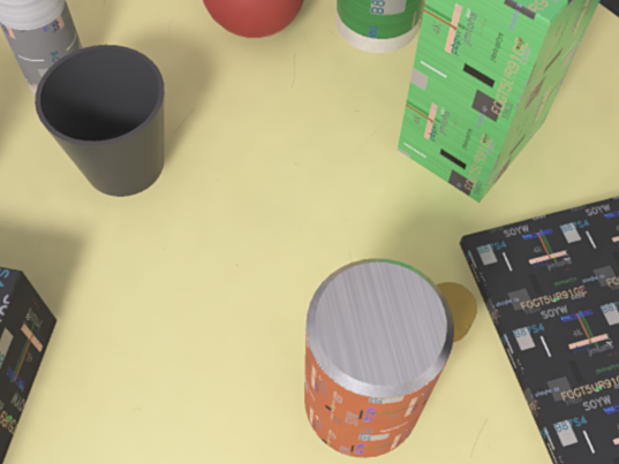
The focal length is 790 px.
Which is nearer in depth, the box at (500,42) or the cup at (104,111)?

the box

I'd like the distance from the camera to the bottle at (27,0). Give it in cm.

47.0 cm

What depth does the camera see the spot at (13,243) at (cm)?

50.0 cm

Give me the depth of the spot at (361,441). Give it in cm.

40.2 cm

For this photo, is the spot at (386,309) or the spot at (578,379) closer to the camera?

the spot at (386,309)

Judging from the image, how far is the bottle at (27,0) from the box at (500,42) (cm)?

27.9 cm

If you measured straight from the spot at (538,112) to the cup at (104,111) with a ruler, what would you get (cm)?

28.3 cm

